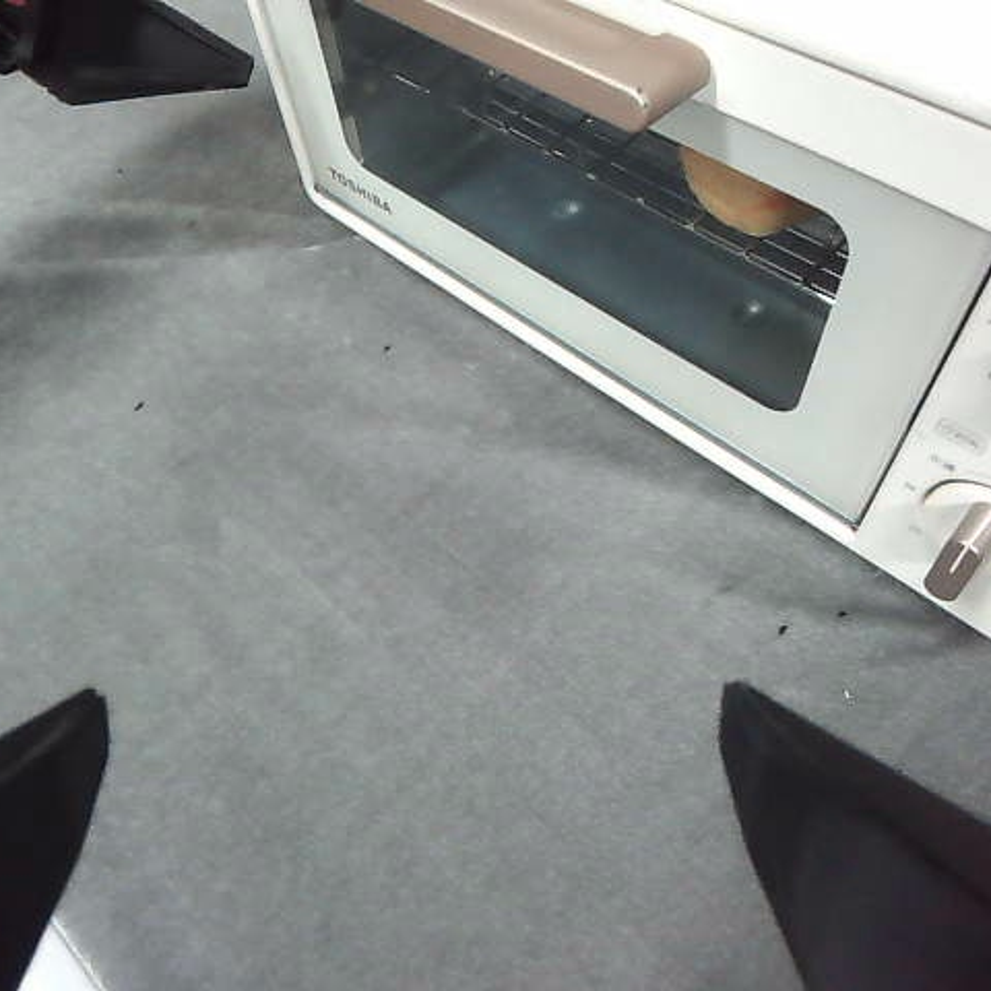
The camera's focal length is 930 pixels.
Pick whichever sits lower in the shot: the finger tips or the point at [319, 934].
The point at [319, 934].
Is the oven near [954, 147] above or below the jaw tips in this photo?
Above.
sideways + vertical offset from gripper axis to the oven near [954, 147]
118 millimetres to the right, 69 millimetres up.
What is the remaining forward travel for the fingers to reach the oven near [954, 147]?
Roughly 115 millimetres.
